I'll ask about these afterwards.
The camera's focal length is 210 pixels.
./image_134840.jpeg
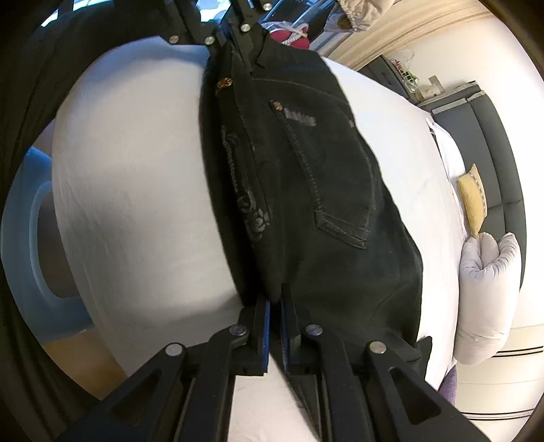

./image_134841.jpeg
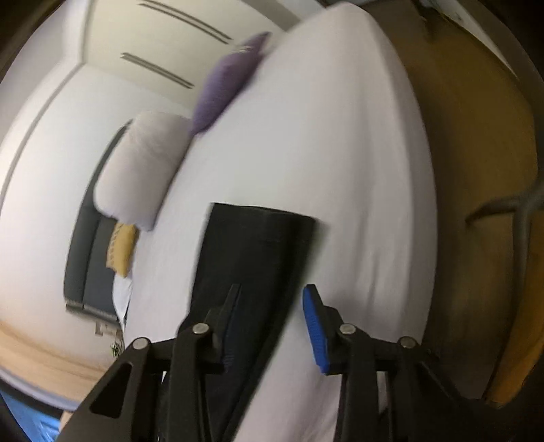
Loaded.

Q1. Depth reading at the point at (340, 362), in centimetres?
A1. ~6.1 centimeters

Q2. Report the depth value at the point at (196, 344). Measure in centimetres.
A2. ~6.9 centimeters

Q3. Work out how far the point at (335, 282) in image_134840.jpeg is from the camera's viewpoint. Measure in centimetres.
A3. ~17.9 centimeters

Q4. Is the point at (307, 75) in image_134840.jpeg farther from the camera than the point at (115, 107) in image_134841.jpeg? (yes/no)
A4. no

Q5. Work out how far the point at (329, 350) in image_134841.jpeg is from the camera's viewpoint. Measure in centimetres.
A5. ~6.7 centimeters

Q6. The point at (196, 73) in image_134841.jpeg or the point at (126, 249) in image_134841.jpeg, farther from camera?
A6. the point at (196, 73) in image_134841.jpeg

